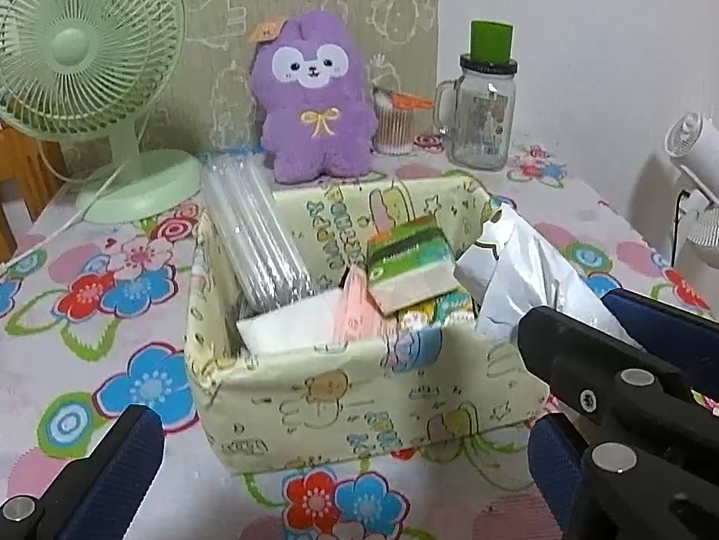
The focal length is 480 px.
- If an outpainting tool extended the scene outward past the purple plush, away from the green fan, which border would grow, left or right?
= right
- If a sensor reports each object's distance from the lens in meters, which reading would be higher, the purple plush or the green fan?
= the purple plush
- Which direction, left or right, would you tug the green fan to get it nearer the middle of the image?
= right
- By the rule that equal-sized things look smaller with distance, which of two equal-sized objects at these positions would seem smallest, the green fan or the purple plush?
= the purple plush
